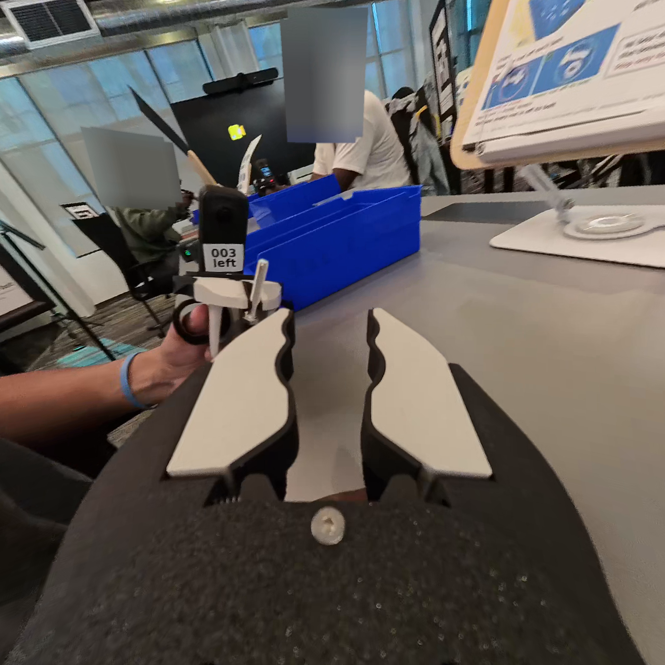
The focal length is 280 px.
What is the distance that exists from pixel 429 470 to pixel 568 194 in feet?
2.192

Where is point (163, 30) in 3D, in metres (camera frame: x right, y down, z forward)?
(-2.034, -3.640, 3.361)

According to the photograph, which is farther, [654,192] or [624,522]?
[654,192]

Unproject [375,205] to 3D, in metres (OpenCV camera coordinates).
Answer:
(0.063, -0.186, 0.410)

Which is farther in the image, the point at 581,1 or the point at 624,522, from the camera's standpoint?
the point at 581,1

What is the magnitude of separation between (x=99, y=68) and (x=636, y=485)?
5750mm

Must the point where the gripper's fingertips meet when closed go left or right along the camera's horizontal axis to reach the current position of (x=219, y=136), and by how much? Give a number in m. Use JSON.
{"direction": "left", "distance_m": 1.353}

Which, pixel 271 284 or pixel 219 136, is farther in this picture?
pixel 219 136

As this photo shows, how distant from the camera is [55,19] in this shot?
274.3 cm

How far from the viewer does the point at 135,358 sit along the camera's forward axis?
0.315 metres

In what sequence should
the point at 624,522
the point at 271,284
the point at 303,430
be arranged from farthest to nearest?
the point at 303,430
the point at 271,284
the point at 624,522

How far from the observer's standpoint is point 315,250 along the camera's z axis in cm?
39.6

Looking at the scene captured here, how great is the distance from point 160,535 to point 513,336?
11.12 inches

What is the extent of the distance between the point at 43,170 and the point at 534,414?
5.666m

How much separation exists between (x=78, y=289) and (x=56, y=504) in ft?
17.279

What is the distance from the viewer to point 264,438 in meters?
0.068

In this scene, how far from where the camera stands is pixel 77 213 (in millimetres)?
2243

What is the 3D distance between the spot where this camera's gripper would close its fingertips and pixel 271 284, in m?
0.083

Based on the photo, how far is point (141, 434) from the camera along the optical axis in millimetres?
69

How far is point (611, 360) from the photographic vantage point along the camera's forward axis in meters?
0.203

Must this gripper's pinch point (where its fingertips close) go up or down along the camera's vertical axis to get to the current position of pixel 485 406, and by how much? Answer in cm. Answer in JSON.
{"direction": "down", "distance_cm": 3.0}

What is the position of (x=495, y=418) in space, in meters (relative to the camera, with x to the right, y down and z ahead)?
(0.043, 0.023, 0.074)

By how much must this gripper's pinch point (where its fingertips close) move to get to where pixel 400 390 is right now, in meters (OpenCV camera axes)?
(0.021, 0.027, -0.061)

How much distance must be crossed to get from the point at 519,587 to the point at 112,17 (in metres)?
5.054

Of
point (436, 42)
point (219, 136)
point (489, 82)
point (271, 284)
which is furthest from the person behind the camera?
point (219, 136)

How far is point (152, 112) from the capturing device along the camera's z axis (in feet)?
3.266

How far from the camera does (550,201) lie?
0.400 m
